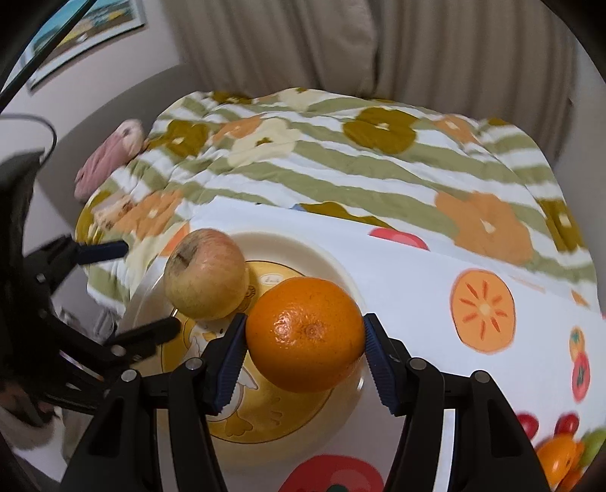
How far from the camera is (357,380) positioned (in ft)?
0.42

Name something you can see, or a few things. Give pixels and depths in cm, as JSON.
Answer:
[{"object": "yellow-red apple", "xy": [206, 274], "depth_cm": 14.6}, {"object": "orange", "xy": [305, 334], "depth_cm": 9.2}, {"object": "green-striped flowered quilt", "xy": [341, 170], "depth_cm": 59.5}, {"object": "cream plate", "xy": [303, 248], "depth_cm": 19.0}]

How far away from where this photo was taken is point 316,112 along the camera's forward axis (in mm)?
824

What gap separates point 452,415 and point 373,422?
0.212ft

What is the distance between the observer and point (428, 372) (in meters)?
0.07

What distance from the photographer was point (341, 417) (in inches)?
4.39

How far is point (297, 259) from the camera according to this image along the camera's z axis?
7.77 inches

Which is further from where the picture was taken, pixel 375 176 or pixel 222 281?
pixel 375 176

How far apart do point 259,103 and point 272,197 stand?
2.796 ft

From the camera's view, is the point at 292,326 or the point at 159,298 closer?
the point at 292,326

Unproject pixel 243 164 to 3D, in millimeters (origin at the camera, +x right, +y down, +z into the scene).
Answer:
(-190, -300, 675)

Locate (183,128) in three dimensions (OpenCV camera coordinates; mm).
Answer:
(-524, -574, 802)

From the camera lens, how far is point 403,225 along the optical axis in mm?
451

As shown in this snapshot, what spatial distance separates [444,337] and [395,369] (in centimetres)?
12.4

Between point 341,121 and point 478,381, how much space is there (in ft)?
2.79

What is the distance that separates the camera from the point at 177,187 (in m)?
0.67

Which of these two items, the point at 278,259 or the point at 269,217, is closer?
the point at 278,259

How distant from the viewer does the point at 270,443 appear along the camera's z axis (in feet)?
0.40
